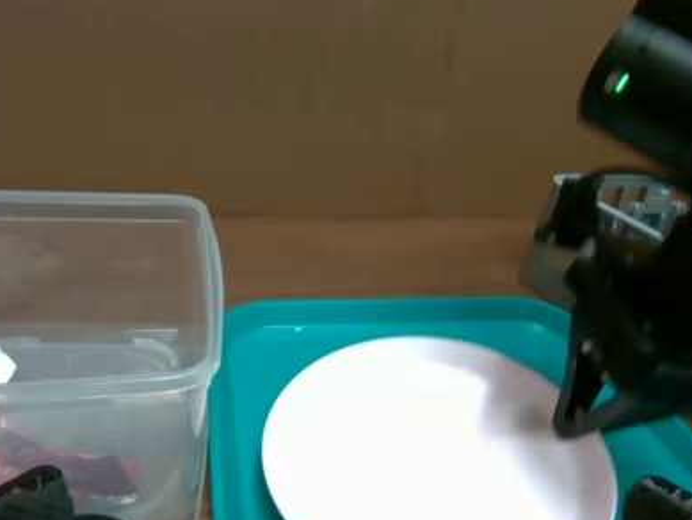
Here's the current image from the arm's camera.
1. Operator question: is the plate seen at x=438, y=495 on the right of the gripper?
Yes.
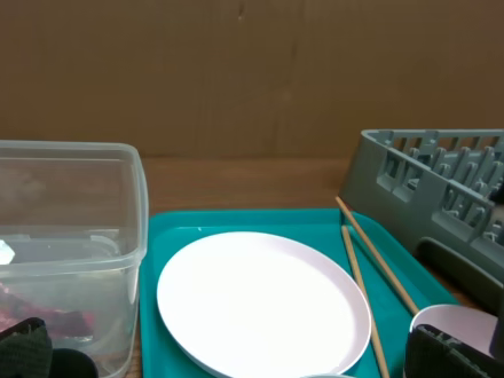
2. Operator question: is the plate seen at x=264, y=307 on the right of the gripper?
Yes.
